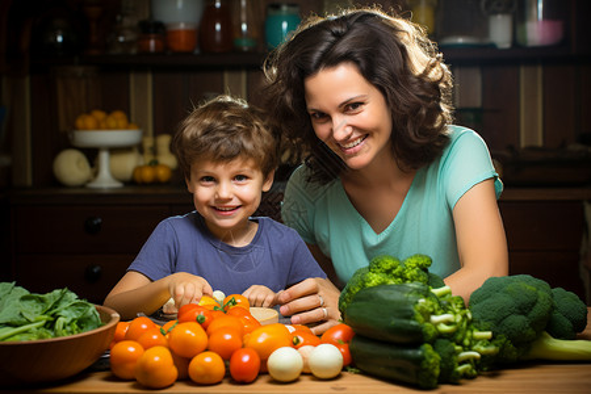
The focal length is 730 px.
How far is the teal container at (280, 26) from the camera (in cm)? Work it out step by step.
Edges: (273, 3), (273, 49)
True size ≈ 19.2 cm
Size in the image = 49 - 3 = 46 px
Depth = focal length * true size / size in the image = 730 * 19.2 / 46 = 304.7 cm
